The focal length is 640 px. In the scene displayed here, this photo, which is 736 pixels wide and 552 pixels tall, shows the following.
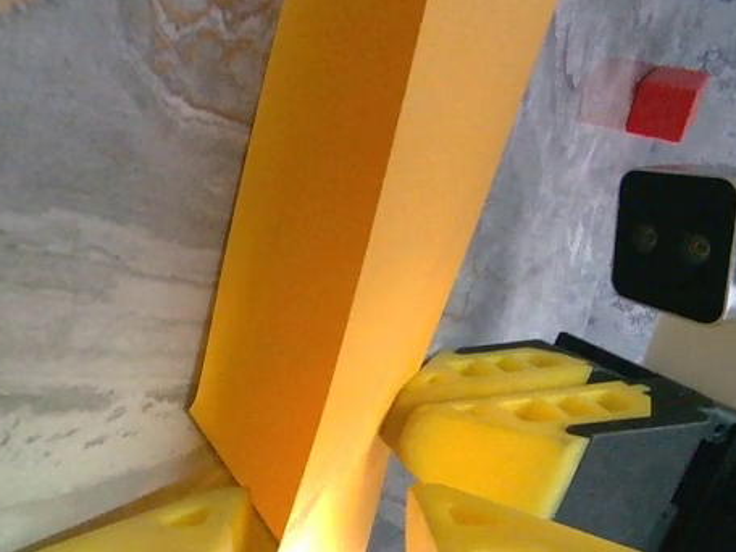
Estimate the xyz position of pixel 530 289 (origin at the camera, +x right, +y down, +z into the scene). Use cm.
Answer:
(7.2, 0.6, 29.1)

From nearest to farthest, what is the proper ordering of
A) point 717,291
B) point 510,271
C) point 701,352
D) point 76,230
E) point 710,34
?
1. point 76,230
2. point 717,291
3. point 701,352
4. point 510,271
5. point 710,34

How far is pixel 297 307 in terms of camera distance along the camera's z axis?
8.0 cm

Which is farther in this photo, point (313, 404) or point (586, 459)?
point (586, 459)

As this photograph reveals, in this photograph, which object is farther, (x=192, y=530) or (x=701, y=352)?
(x=701, y=352)

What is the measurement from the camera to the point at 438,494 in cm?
8.5

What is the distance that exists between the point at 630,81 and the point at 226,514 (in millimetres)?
328

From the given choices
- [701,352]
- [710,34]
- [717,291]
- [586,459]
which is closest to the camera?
[586,459]

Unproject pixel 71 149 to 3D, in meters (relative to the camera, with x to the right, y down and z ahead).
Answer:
(-0.028, -0.012, 0.058)

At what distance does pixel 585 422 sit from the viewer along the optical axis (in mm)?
148

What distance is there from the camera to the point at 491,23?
0.088 metres

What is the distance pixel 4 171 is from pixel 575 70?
0.209 metres

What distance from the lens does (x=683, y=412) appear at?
16.0 centimetres

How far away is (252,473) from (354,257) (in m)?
0.035

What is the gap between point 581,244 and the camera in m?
0.382

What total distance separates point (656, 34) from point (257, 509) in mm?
363

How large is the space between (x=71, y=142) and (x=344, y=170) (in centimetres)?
3.0

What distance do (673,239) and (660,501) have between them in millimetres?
73

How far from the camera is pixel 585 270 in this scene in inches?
17.17

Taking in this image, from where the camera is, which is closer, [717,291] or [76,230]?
[76,230]

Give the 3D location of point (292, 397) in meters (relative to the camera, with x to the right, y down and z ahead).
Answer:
(-0.010, 0.016, 0.083)

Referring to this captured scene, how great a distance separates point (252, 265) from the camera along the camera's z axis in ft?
0.270

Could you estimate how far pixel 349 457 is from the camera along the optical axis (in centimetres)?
11.2
